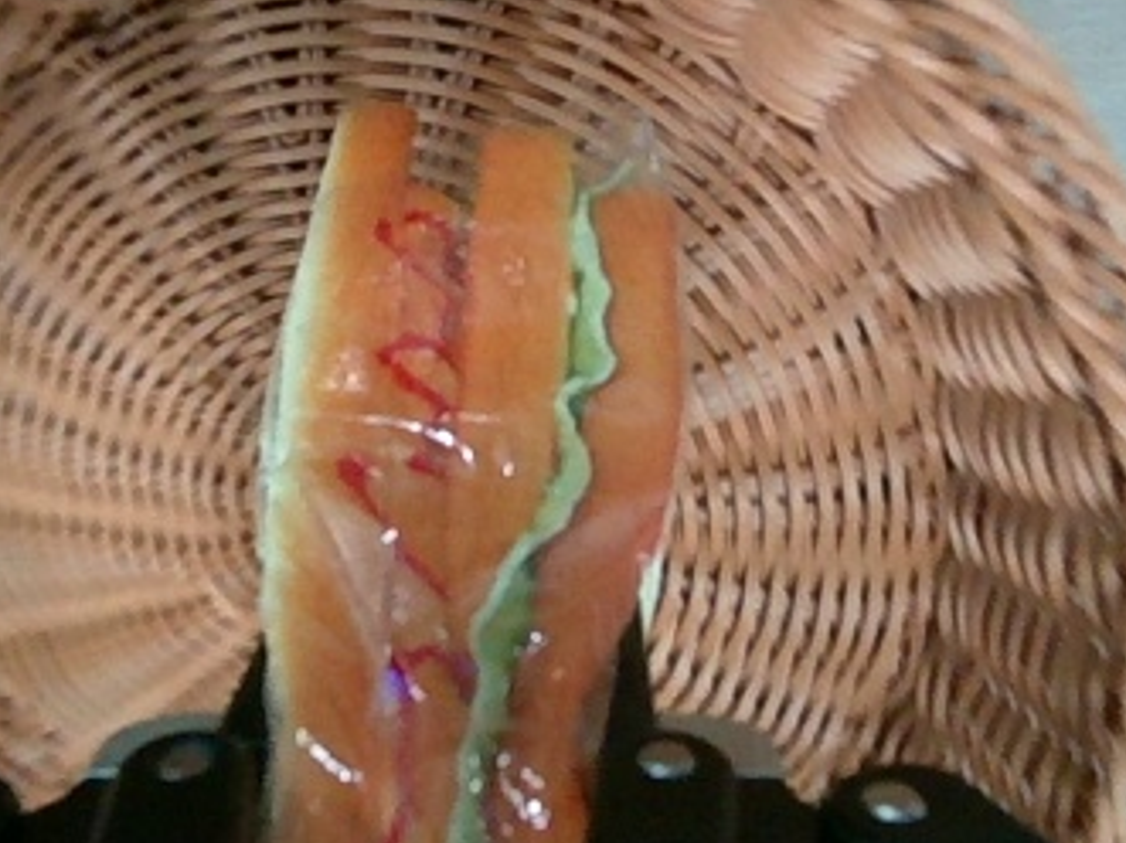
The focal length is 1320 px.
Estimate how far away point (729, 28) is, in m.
0.220
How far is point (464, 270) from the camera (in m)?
0.137
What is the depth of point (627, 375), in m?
0.136
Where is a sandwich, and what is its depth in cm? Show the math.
Position in the image: (454, 559)
Endpoints: (264, 561), (631, 613)
Size in the image = sqrt((631 - 264)^2 + (613 - 561)^2) = 371 px
Physical size: about 3.6 cm
Distance from the camera = focal length * physical size / size in the image = 1320 * 3.6 / 371 = 12.8 cm
